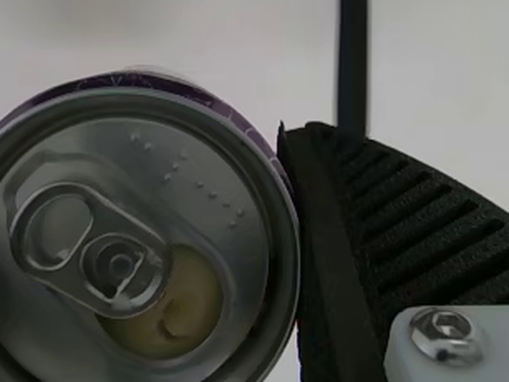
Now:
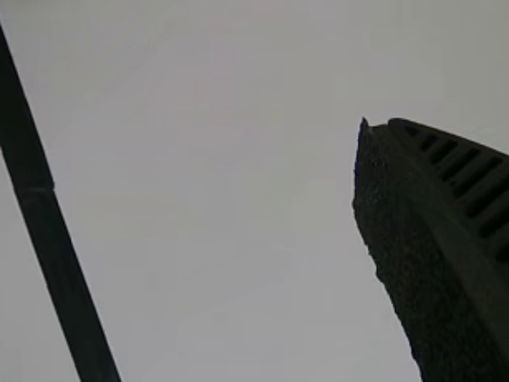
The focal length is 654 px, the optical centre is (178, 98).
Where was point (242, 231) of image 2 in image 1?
hidden
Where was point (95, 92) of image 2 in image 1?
[419, 93]
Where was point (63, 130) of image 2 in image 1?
[385, 114]
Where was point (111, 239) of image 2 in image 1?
hidden
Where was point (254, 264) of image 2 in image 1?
hidden
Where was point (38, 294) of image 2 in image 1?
hidden
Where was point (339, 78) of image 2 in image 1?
out of view
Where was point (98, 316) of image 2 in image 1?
hidden
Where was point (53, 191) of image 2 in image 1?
hidden
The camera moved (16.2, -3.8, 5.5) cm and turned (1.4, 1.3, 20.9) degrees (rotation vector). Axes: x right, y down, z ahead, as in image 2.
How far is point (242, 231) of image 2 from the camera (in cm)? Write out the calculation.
Same point in image 1: hidden, so can't triangulate
Depth ≈ 31.5 cm
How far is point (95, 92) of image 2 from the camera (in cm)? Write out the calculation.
Same point in image 1: (419, 93)
Lens distortion: small
Corrected for the turn = (419, 93) rotated by (-1.4, -1.3, -20.9) degrees = (388, 26)
Disparity in x = 388 - 95 = 293 px
Pixels from centre = 388 - 178 = 210 px
Depth = (focal length × move right - pixels from centre × move ahead) / disparity = (654 × 16.2 - 210 × 5.5) / 293 = (10594.8 - 1155) / 293 = 9439.8 / 293 = 32.2 cm
